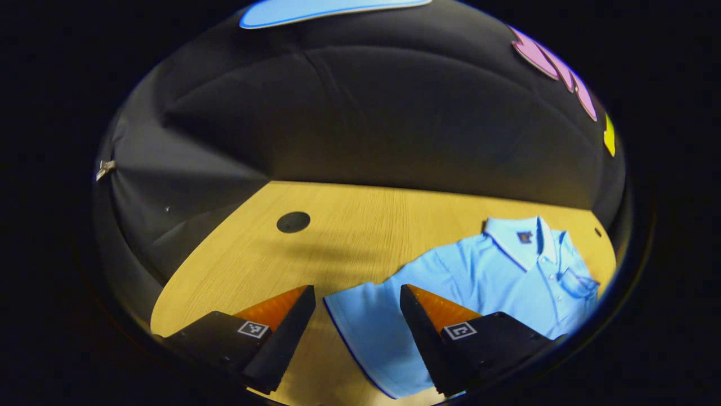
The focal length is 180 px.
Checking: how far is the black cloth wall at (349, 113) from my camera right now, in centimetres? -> 20.8
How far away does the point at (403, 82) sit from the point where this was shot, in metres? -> 0.162
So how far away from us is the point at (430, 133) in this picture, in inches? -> 8.7
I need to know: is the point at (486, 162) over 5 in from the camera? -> Yes.
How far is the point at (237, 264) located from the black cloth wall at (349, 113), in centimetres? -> 26.1
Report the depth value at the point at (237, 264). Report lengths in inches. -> 6.8
